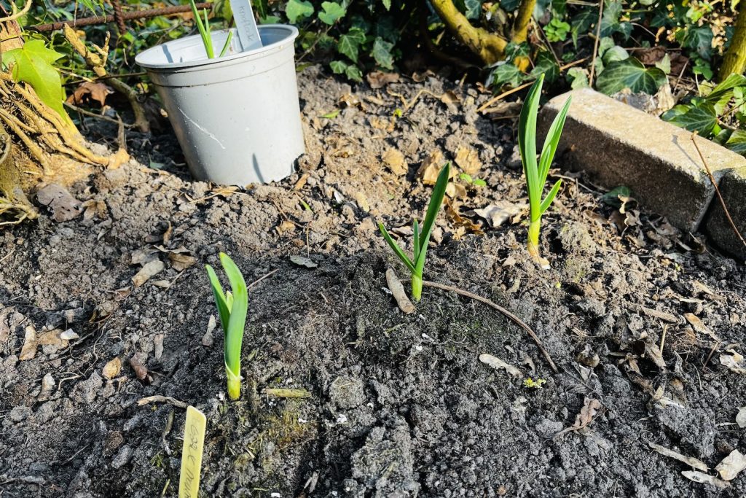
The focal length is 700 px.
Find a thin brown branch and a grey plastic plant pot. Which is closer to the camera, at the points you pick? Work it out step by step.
Thin brown branch: pixel (501, 311), depth ≈ 50.0 cm
Grey plastic plant pot: pixel (232, 105), depth ≈ 60.3 cm
Depths: 50.0 < 60.3
Answer: thin brown branch
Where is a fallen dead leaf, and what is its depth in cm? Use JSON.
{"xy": [680, 457], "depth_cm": 43.3}
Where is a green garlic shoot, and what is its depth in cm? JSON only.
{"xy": [541, 165], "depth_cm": 50.9}
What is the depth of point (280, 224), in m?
0.593
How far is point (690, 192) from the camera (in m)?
0.570
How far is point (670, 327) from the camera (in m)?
0.501
